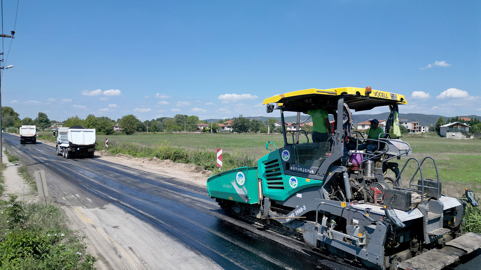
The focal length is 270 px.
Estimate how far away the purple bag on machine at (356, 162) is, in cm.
497.3
